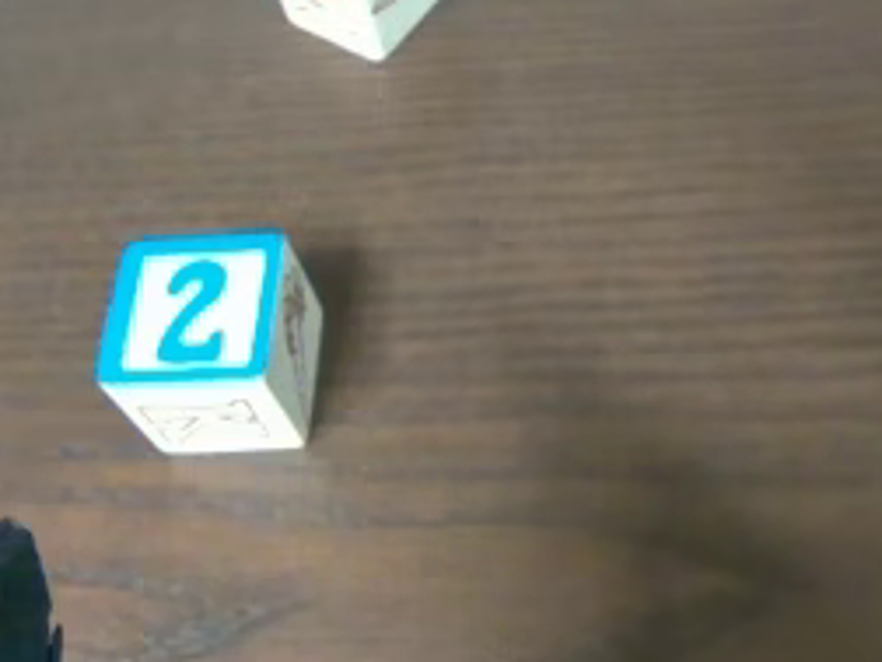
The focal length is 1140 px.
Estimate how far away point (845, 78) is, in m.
0.257
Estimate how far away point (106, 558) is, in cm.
20.5
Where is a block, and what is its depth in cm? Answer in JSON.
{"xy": [215, 306], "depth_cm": 19.8}
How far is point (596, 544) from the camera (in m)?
0.202
